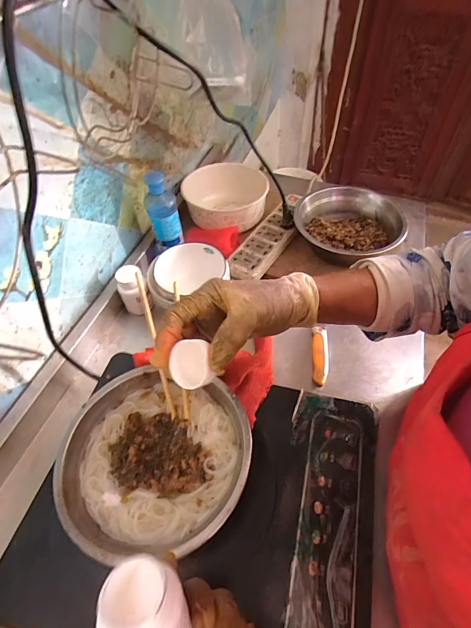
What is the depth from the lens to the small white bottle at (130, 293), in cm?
53.5
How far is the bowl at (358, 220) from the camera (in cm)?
62.0
